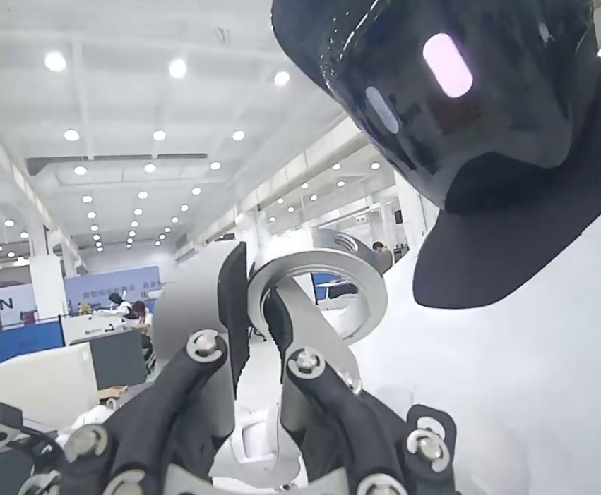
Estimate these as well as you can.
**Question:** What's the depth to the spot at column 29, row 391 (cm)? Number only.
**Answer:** 90.2

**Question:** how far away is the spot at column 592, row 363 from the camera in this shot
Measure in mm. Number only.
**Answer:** 155

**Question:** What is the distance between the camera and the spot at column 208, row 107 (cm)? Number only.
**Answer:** 656.6

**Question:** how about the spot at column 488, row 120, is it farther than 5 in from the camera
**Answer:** yes

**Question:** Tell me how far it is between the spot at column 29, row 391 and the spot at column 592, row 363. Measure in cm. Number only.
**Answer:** 129.2

